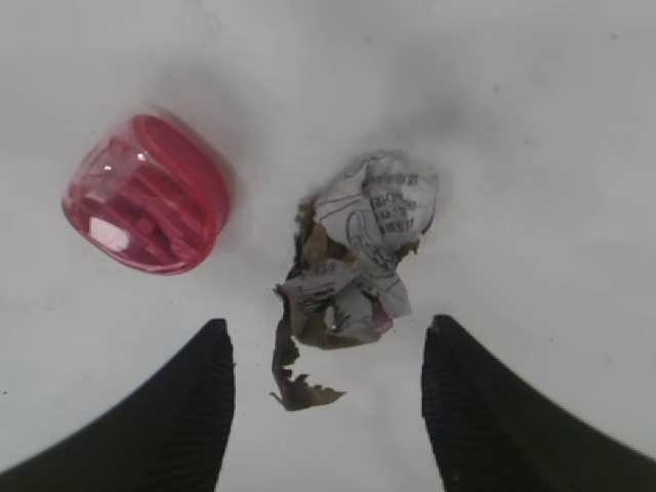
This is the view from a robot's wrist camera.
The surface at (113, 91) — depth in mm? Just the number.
139
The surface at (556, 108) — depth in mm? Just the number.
134
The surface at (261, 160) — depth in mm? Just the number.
145
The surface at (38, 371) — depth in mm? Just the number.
186
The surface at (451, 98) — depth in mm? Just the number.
135
